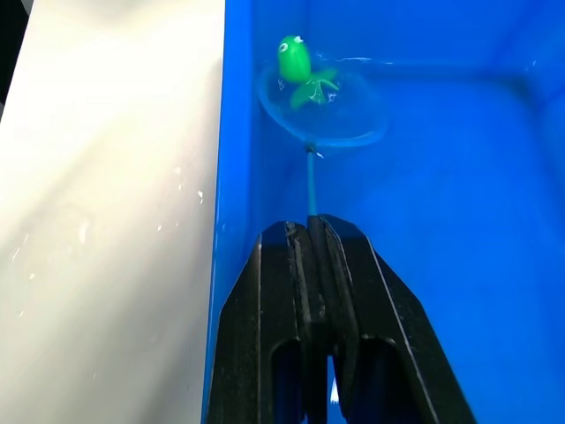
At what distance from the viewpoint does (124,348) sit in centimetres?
16.8

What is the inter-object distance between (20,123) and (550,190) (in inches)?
12.97

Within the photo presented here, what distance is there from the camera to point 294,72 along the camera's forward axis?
0.17m

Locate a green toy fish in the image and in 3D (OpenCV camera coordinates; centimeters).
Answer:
[296,61], at (0.6, -6.9, 16.0)

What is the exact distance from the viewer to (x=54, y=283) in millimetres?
179

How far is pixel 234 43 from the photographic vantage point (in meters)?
0.13

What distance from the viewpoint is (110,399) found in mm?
158

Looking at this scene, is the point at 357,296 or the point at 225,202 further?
the point at 225,202

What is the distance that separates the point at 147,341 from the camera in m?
0.17

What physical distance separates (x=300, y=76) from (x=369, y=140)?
0.151 feet

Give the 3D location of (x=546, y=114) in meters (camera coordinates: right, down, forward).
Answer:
(0.163, -0.059, 0.211)

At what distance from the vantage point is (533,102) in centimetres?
21.9

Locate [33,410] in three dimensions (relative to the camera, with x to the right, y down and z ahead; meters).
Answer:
(-0.114, 0.091, 0.155)

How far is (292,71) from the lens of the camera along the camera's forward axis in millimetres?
164

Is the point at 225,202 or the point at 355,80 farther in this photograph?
the point at 355,80

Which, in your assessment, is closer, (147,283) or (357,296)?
(357,296)

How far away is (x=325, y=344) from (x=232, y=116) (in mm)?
80

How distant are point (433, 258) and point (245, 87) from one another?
0.13 meters
